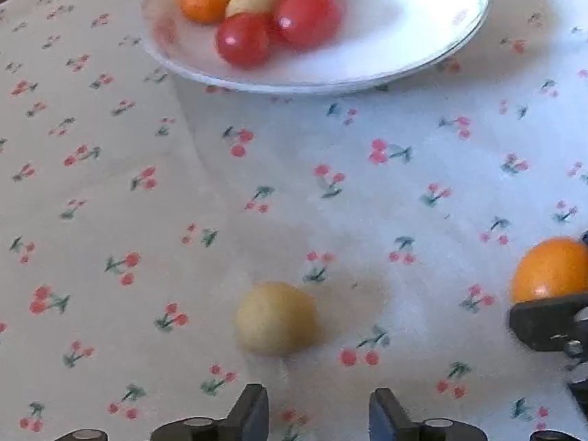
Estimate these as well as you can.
breadth of the small tan fruit: 3.0 cm
closer: the small tan fruit or the cherry-print tablecloth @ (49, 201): the small tan fruit
